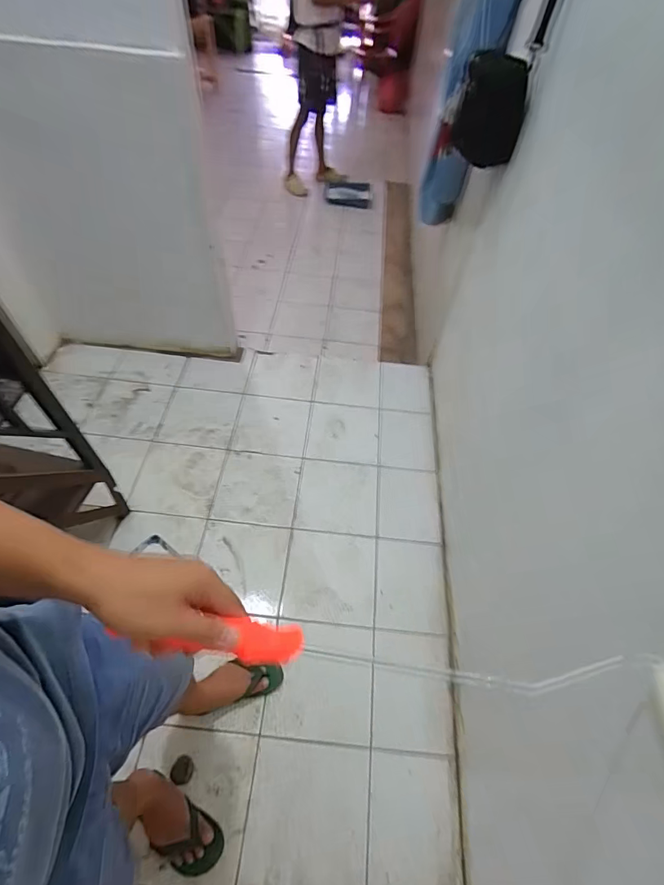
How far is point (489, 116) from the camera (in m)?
1.074
